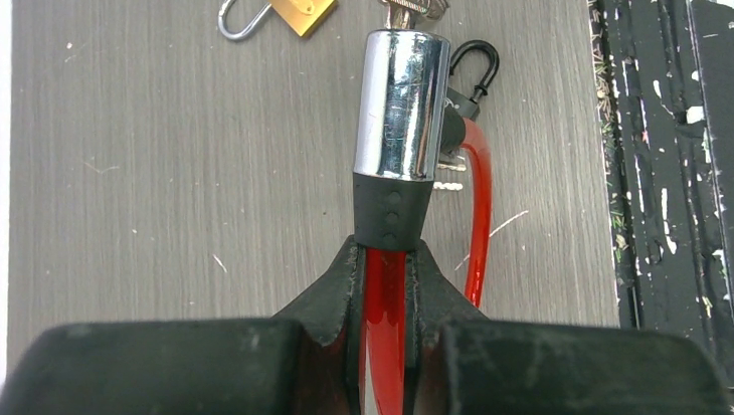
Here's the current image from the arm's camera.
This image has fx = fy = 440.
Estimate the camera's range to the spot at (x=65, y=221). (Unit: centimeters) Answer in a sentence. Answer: The estimated depth of the spot at (x=65, y=221) from the camera is 54.6 cm.
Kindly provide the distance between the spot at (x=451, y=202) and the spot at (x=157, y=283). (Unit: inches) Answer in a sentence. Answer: Taking depth into account, the spot at (x=451, y=202) and the spot at (x=157, y=283) are 13.3 in apart.
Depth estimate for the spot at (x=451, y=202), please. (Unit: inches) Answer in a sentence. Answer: In camera coordinates, the spot at (x=451, y=202) has a depth of 15.0 in.
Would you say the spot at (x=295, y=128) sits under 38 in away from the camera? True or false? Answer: true
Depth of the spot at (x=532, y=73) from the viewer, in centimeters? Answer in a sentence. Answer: The camera sees the spot at (x=532, y=73) at a depth of 36.0 cm.
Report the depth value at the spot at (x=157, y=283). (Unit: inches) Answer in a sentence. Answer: From where the picture was taken, the spot at (x=157, y=283) is about 19.3 in away.
